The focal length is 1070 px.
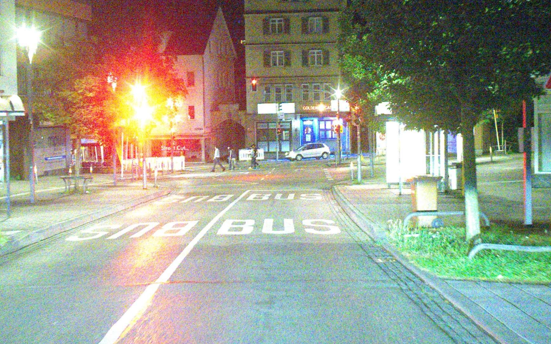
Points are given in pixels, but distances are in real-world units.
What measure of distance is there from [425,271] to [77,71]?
26609mm

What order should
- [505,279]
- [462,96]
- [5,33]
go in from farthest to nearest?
[5,33] > [462,96] > [505,279]

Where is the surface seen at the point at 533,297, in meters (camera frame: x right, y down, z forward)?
(2.55, 1.24, 10.64)

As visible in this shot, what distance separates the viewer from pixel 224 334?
9146 millimetres

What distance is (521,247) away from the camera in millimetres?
15016

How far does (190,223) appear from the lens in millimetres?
23146

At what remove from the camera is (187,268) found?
14248 millimetres

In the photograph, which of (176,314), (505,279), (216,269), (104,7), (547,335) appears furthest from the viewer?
(104,7)

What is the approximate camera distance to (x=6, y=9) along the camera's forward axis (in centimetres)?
5089

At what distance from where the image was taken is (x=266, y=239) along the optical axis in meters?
18.6

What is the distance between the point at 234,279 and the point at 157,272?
53.2 inches

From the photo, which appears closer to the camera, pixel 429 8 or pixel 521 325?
pixel 521 325

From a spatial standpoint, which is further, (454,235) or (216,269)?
(454,235)

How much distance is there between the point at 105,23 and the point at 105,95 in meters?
33.7

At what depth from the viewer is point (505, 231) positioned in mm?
16993

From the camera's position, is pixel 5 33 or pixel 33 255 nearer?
pixel 33 255

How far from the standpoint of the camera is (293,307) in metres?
10.5

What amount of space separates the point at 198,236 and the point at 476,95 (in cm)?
645

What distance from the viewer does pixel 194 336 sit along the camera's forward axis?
8.95 metres

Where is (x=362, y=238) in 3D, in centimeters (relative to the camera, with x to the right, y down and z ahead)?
(153, 116, 1901)

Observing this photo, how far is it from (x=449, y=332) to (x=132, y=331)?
2711 mm

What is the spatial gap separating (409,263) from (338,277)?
1936 millimetres

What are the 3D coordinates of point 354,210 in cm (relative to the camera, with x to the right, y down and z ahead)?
(195, 95, 2660)
